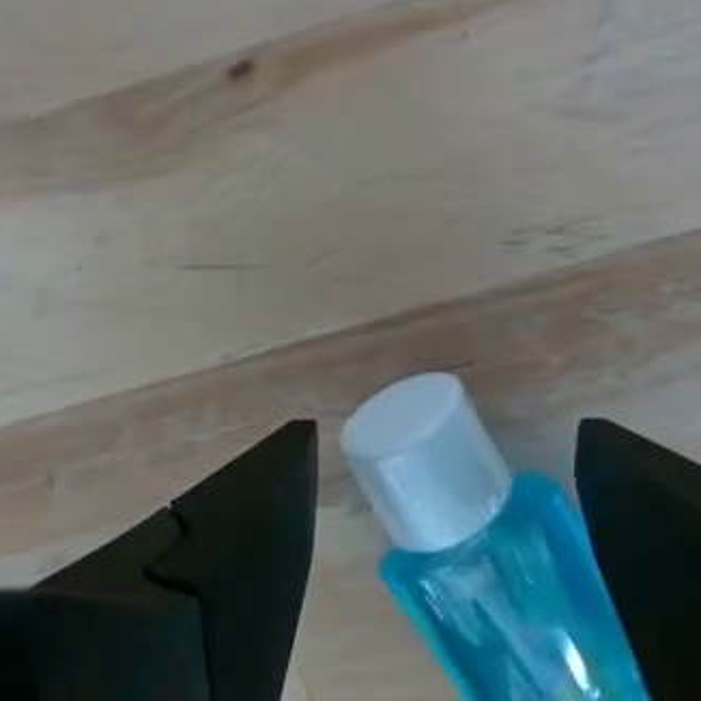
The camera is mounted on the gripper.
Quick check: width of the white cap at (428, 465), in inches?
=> 1 in
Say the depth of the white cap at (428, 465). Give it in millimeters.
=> 116 mm
